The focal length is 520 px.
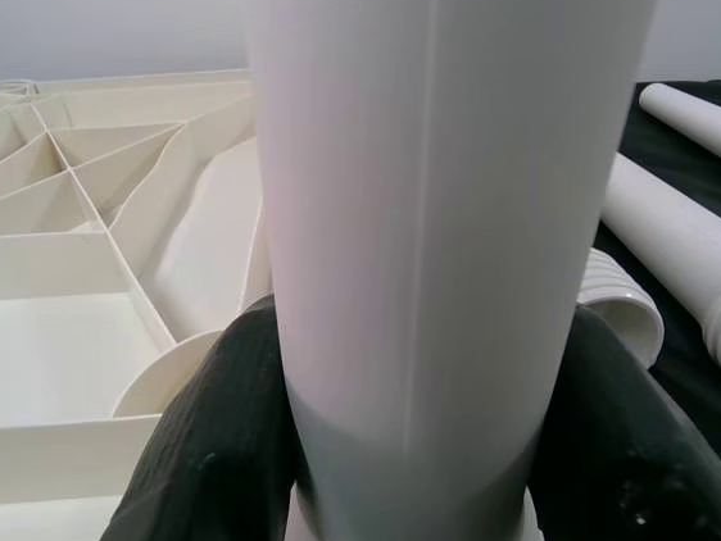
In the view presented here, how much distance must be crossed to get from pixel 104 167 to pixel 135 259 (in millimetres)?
118

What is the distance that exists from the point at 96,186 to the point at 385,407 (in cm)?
32.1

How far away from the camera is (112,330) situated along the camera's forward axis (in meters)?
0.211

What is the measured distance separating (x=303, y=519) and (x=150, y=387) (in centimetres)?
11.2

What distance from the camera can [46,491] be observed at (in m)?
0.143

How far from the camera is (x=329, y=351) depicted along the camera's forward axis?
5.4cm

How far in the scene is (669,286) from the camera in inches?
8.61

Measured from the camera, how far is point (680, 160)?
0.344m

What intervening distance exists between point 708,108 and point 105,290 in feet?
1.292

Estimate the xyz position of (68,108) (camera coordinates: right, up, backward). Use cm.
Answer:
(-24.4, 13.6, -42.7)

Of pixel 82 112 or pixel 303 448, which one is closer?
pixel 303 448

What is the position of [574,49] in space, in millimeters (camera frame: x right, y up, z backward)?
(20, 20, -47)

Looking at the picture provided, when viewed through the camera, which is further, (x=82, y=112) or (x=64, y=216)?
(x=82, y=112)

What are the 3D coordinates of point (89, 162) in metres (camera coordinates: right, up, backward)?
(-0.174, 0.070, -0.329)

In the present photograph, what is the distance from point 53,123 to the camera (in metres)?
0.412

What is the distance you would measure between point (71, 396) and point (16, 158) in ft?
0.803

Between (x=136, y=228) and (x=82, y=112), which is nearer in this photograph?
(x=136, y=228)

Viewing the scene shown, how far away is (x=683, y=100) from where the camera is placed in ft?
1.224

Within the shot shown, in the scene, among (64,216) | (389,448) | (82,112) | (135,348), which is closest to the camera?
(389,448)

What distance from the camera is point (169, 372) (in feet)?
0.558

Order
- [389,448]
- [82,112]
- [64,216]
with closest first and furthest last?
[389,448], [64,216], [82,112]

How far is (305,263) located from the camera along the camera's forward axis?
0.174 feet

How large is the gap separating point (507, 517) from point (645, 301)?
4.95 inches
